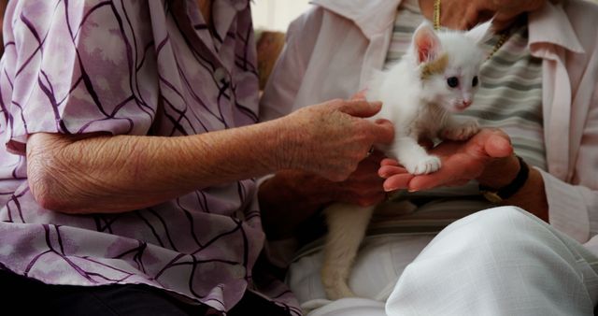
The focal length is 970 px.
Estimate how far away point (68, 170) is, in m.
0.781
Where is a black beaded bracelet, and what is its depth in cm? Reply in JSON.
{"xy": [507, 188], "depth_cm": 95.2}
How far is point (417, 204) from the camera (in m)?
1.017
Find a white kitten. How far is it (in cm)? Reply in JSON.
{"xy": [413, 121], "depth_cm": 88.8}
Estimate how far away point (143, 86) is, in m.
0.837
